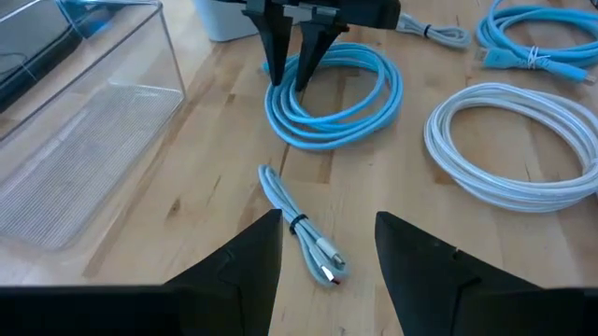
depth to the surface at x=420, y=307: 7.4 cm
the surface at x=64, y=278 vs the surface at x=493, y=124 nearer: the surface at x=64, y=278
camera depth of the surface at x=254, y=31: 42.1 cm
